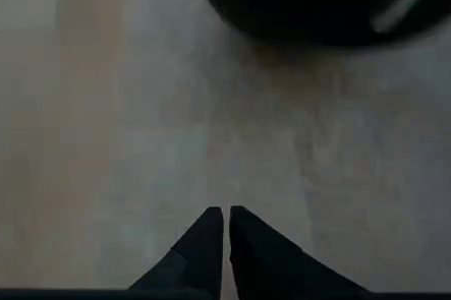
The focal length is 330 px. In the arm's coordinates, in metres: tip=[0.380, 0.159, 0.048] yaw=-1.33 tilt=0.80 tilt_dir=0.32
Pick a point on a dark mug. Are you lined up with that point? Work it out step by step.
Dark mug: at (334, 12)
Where the gripper would land, going straight down: (224, 247)
Gap right in the image ≈ 0.046 m
Gap up in the image ≈ 0.080 m
Image right, in the arm's axes = (cos(yaw), sin(yaw)) = (cos(-1.33), sin(-1.33)) = (0.238, -0.971)
Image up, in the arm's axes = (-sin(yaw), cos(yaw)) = (0.971, 0.238)
Move = gap right * image right + gap up * image up = 0.046 * (0.238, -0.971) + 0.080 * (0.971, 0.238) = (0.089, -0.026) m
Goal = tip + move = (0.380, 0.159) + (0.089, -0.026) = (0.469, 0.133) m
Distance to move = sqrt(0.089^2 + (-0.026)^2) = 0.093 m
Lined up (within 0.02 m)? 0.093 >= 0.02, so no
